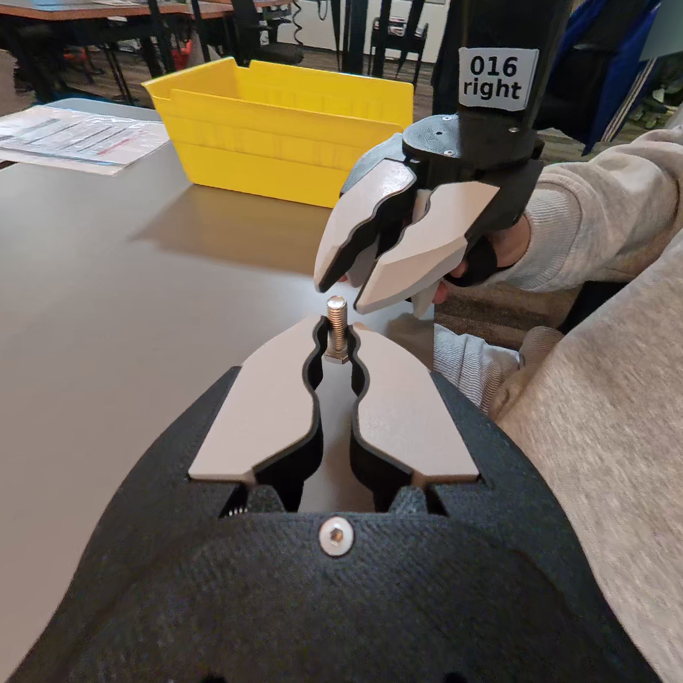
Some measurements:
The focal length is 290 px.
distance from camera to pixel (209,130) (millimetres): 325
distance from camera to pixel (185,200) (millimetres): 366
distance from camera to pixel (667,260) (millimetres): 186
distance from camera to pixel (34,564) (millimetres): 140
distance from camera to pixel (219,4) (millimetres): 2510
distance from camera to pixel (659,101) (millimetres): 3518
